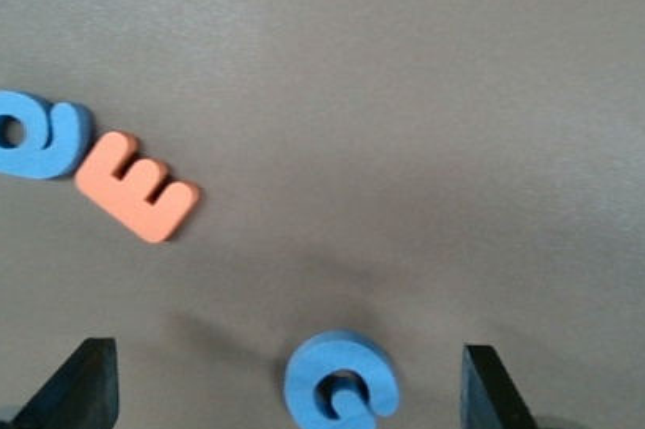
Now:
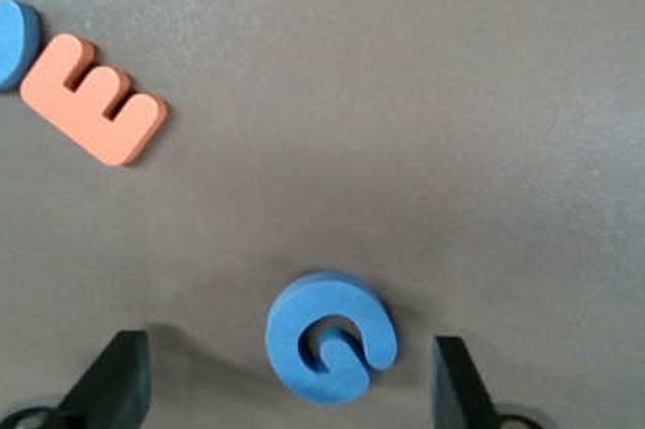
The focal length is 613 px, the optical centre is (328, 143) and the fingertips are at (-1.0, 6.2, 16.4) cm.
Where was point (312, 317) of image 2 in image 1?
[325, 371]
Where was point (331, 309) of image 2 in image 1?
[342, 365]
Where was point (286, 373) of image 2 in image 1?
[303, 419]
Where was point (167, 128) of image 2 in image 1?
[200, 208]
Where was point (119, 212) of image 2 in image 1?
[157, 280]
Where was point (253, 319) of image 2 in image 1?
[273, 371]
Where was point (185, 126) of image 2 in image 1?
[215, 206]
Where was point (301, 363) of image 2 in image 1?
[316, 411]
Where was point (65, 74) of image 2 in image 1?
[113, 166]
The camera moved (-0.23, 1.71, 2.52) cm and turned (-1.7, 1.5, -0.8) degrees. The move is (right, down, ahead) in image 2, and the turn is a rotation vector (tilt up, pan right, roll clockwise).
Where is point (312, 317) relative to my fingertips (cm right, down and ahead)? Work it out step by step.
Same point in image 1: (325, 371)
Lens distortion: small
Corrected for the turn = (325, 371) rotated by (1.7, -1.5, 0.8) degrees = (306, 350)
Disparity in y = 350 − 317 = 33 px
Pixels from centre = 350 − 143 = 207 px
Depth = (focal length × move down − pixels from centre × move ahead) ÷ disparity = (613 × 1.71 − 207 × 2.52) ÷ 33 = (1048.23 − 521.64) ÷ 33 = 526.59 ÷ 33 = 16.0 cm
Right of the camera = (x − centre x) × depth ÷ focal length = (312 − 328) × 16.0 ÷ 613 = -0.4 cm
Down from the camera = (y − centre y) × depth ÷ focal length = (317 − 143) × 16.0 ÷ 613 = 4.5 cm
From the fingertips = (right, down, depth) − fingertips = (-0.4, 4.5, 16.0) − (-1.0, 6.2, 16.4) = (0.6, -1.7, -0.4) cm
Between the fingers? maybe
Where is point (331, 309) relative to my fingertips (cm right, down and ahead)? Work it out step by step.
Same point in image 1: (342, 365)
Lens distortion: small
Corrected for the turn = (342, 365) rotated by (1.7, -1.5, 0.8) degrees = (323, 345)
Disparity in y = 345 − 309 = 36 px
Pixels from centre = 345 − 143 = 202 px
Depth = (focal length × move down − pixels from centre × move ahead) ÷ disparity = (613 × 1.71 − 202 × 2.52) ÷ 36 = (1048.23 − 509.04) ÷ 36 = 539.19 ÷ 36 = 15.0 cm
Right of the camera = (x − centre x) × depth ÷ focal length = (331 − 328) × 15.0 ÷ 613 = 0.1 cm
Down from the camera = (y − centre y) × depth ÷ focal length = (309 − 143) × 15.0 ÷ 613 = 4.1 cm
From the fingertips = (right, down, depth) − fingertips = (0.1, 4.1, 15.0) − (-1.0, 6.2, 16.4) = (1.1, -2.1, -1.4) cm
Between the fingers? no
